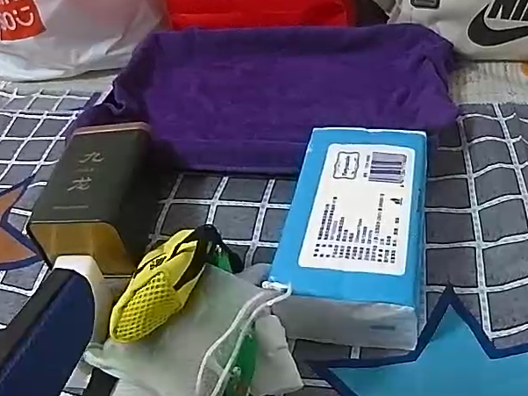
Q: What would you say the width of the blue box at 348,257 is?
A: ~8.9 centimetres
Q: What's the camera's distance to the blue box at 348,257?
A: ~31.5 centimetres
